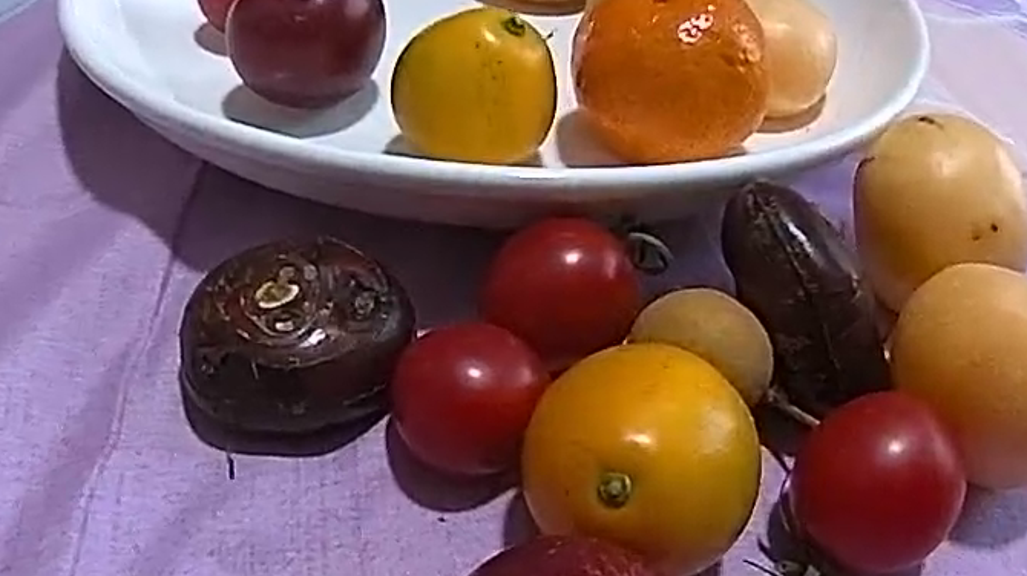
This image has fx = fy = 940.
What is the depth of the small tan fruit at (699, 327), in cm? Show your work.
True size ≈ 2.5 cm
Endpoints: (651, 301), (772, 368)
Apparent size = √((772 − 651)² + (368 − 301)²) = 138 px
Distance = focal length × true size / apparent size = 940 × 2.5 / 138 = 17.0 cm
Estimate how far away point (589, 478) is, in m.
0.131
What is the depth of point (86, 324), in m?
0.198
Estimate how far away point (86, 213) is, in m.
0.225
